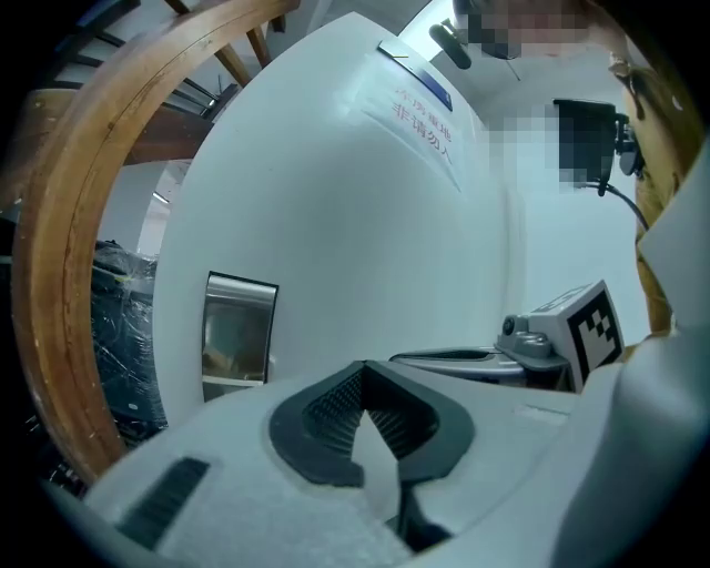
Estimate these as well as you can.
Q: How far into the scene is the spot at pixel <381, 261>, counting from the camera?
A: ~23.4 centimetres.
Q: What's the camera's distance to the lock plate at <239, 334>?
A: ~13.8 centimetres.
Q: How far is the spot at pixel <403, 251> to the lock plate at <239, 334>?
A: ~24.2 centimetres.
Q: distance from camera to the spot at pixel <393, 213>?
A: ~24.1 centimetres.
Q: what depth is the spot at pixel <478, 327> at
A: ~42.3 centimetres.
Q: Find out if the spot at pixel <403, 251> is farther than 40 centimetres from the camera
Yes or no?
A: No.
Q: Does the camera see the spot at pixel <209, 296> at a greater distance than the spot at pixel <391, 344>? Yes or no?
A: No.
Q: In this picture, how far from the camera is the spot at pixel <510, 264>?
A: ~52.6 centimetres.
